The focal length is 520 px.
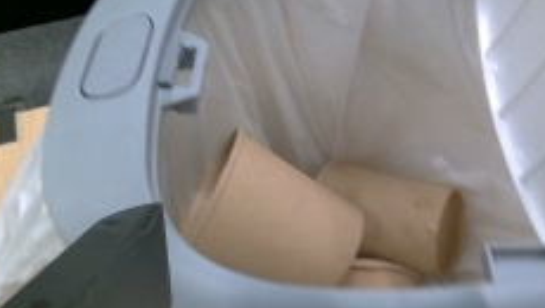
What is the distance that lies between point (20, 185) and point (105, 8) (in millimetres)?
74

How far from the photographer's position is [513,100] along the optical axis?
0.192m

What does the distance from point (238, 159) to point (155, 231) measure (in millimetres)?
167

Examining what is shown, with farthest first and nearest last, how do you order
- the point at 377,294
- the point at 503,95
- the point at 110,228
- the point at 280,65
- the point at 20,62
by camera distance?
the point at 20,62
the point at 280,65
the point at 503,95
the point at 377,294
the point at 110,228

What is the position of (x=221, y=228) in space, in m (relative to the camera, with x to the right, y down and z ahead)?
(-0.024, 0.036, 0.246)

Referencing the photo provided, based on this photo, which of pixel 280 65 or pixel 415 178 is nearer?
pixel 280 65

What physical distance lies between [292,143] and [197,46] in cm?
14.1

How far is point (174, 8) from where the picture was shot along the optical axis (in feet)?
0.650

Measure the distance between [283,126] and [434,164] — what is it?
0.097 m

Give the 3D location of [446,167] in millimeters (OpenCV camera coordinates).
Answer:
(107, 8, 309)

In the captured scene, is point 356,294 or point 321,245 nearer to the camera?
point 356,294

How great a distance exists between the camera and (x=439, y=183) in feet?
1.020

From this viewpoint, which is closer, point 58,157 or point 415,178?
point 58,157

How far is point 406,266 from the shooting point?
30.2 cm

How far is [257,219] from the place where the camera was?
0.251 m

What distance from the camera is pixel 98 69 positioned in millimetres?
182

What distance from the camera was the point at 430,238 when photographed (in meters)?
0.290

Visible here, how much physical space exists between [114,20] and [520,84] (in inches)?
6.02

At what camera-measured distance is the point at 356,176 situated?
32.5 cm

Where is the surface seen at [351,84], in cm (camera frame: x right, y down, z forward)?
(4.6, -4.0, 29.6)

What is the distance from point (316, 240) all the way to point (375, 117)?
98mm

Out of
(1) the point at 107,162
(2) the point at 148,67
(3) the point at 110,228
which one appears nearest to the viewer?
(3) the point at 110,228

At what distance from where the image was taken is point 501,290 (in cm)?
12.3
